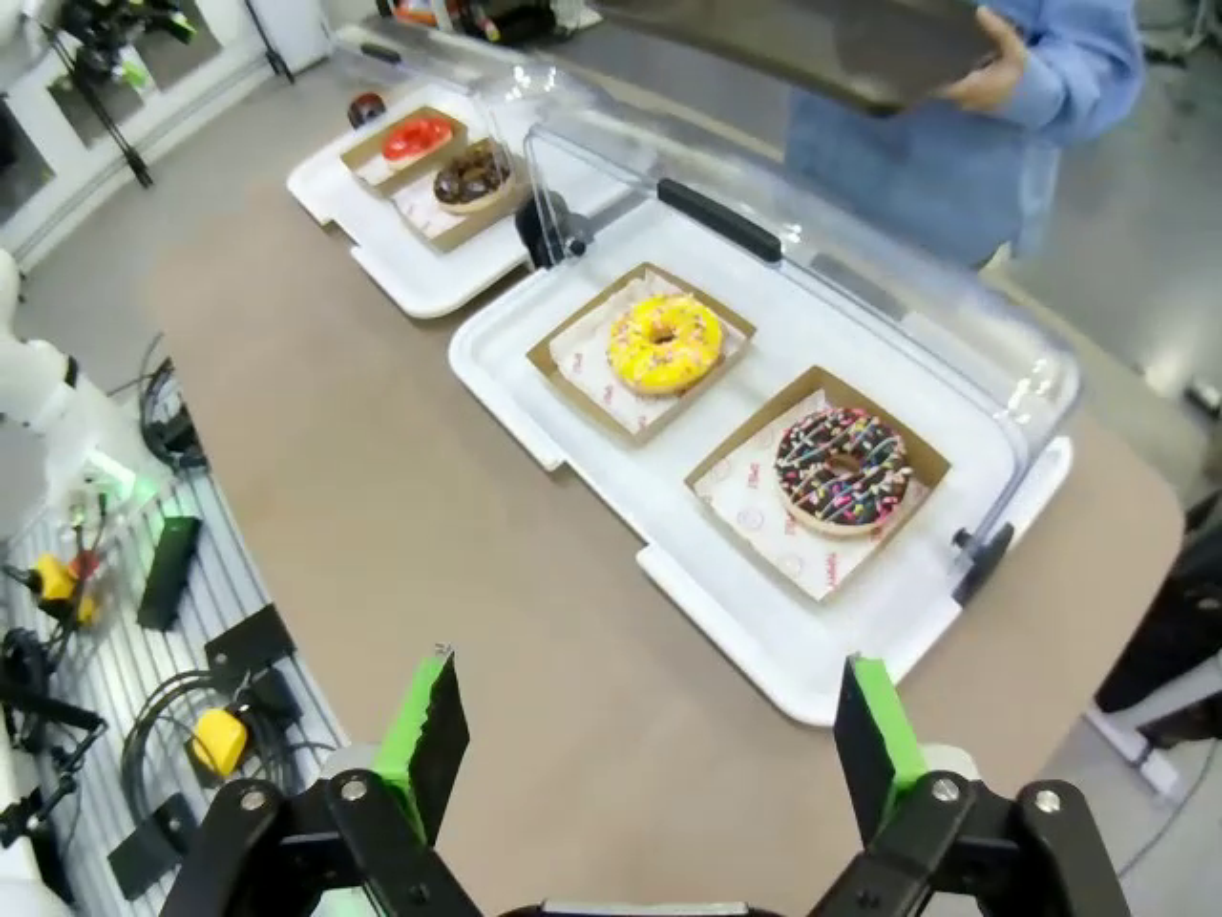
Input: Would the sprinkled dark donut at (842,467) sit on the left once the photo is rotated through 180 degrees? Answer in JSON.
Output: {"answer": "yes"}
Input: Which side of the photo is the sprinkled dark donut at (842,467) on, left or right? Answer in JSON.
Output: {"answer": "right"}
